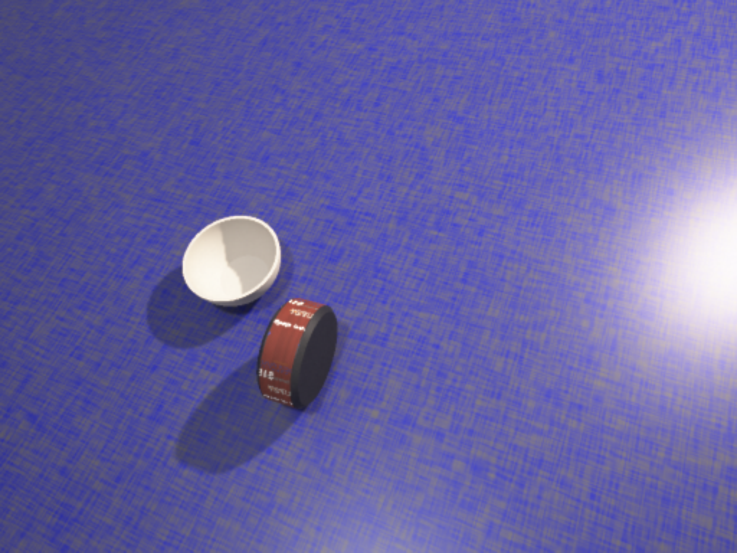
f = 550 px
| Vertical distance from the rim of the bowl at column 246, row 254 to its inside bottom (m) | 0.039 |
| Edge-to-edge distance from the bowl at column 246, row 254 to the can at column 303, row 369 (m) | 0.041 |
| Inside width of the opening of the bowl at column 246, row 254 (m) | 0.085 |
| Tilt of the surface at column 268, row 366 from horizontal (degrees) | 39 |
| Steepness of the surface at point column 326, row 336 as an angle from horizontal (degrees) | 90 |
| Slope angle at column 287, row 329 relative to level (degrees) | 3 |
